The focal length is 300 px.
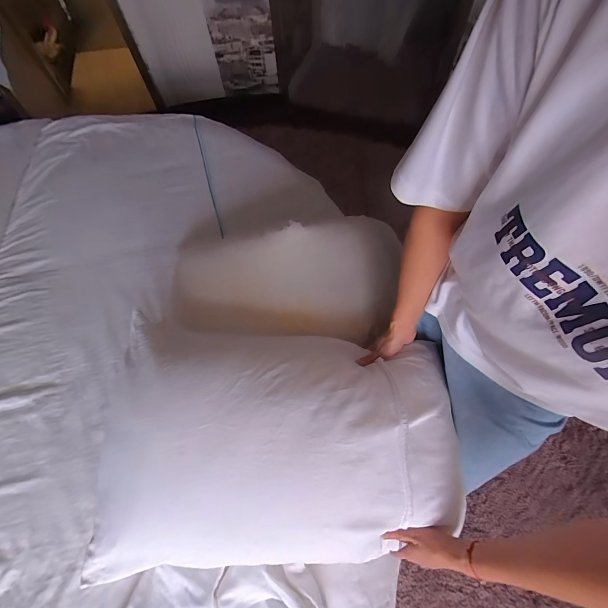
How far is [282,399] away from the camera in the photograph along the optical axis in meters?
0.50

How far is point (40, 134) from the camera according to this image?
3.998 feet

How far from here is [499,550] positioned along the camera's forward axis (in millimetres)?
399

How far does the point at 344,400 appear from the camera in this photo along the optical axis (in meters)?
0.50

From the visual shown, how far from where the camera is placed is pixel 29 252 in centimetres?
95.5

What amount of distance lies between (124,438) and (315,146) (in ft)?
5.84

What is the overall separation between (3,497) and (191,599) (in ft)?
1.54

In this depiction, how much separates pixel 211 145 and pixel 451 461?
1.26 meters

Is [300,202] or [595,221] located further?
[300,202]

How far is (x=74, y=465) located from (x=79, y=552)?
0.532 feet

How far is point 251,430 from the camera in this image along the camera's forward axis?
0.48m

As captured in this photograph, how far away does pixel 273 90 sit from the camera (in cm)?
198.0

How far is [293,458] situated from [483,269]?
374 mm

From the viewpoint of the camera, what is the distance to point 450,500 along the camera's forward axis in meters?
0.49

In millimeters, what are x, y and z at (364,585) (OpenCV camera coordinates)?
(116, 542, 579)

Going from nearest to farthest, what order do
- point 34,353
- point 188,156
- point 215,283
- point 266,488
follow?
1. point 266,488
2. point 215,283
3. point 34,353
4. point 188,156

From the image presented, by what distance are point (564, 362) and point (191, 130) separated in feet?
4.70

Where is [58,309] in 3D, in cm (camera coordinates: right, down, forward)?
(-68.2, 1.6, 83.4)

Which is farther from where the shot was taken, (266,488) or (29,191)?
(29,191)

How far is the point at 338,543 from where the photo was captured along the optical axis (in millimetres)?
457

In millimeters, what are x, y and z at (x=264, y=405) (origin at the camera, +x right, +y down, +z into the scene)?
(-65, 167, 494)

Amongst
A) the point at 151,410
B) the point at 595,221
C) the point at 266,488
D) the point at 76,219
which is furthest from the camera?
the point at 76,219

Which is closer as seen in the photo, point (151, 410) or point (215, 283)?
point (151, 410)
